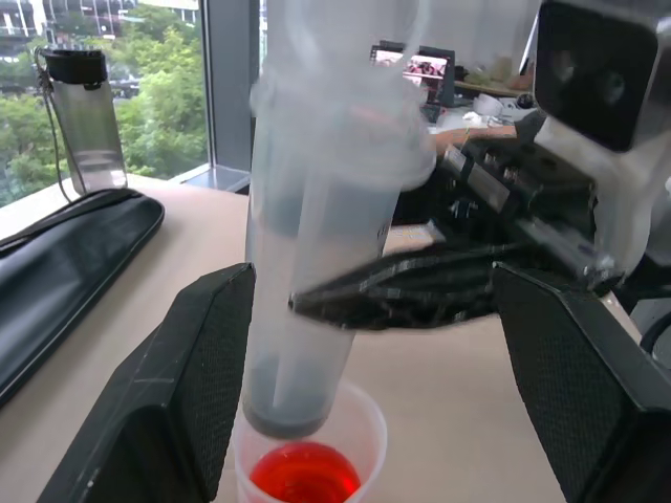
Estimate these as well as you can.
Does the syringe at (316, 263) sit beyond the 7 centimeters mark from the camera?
yep
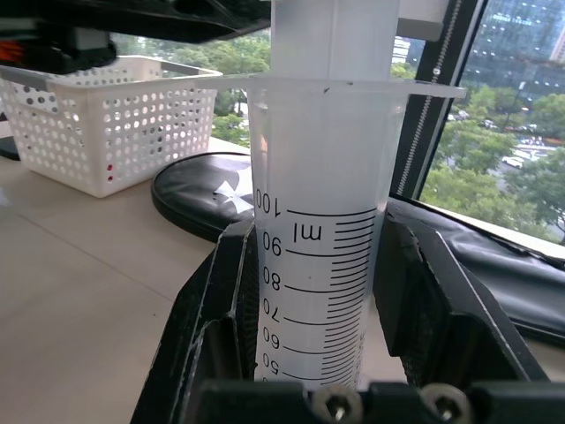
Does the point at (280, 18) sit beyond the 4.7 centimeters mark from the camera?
yep
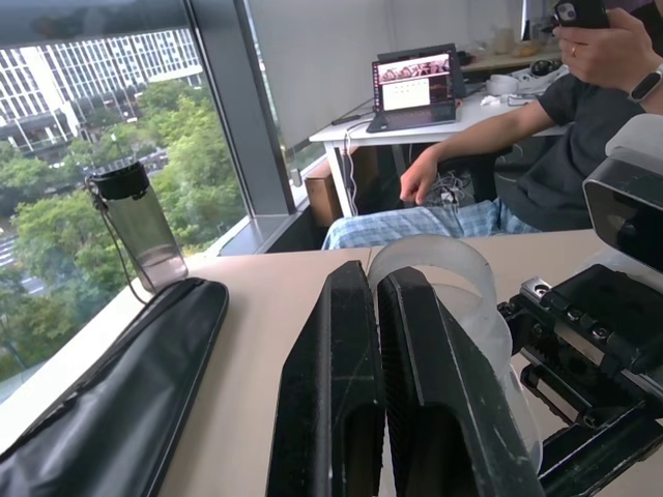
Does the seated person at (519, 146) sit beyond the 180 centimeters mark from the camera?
nope
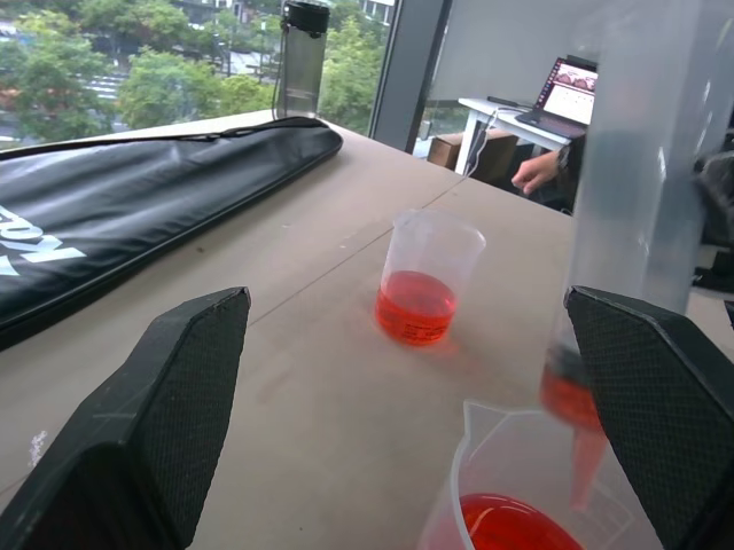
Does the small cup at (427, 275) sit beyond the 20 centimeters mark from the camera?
yep
